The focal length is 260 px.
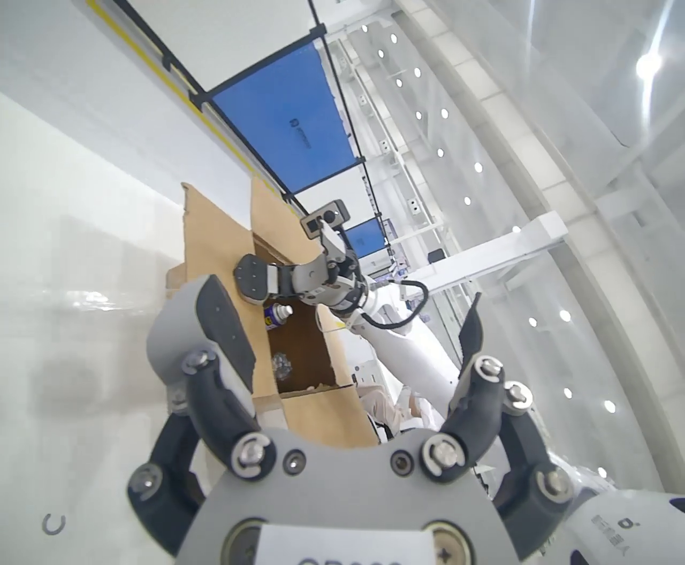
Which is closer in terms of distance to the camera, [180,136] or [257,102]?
[180,136]

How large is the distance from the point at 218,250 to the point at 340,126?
2738 millimetres

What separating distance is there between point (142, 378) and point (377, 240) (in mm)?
4626

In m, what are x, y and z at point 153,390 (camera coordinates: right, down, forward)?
(-0.248, 0.138, 0.311)

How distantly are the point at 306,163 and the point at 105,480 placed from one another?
305.3 centimetres

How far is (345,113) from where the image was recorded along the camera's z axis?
2.451 meters

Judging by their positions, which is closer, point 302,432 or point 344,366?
point 302,432

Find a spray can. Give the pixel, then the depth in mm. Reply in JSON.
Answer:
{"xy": [278, 314], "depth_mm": 471}

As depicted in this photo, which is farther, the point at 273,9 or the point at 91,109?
the point at 273,9

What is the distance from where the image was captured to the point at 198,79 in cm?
182.7

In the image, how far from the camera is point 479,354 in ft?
0.287

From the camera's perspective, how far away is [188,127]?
1773mm

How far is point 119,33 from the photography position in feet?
4.377

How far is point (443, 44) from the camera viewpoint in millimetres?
4446

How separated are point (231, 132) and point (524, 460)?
2.906 metres

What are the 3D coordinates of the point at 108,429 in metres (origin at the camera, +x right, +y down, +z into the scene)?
(-0.253, 0.155, 0.250)

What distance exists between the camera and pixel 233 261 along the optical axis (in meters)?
0.303

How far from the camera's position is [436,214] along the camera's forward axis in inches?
237.44
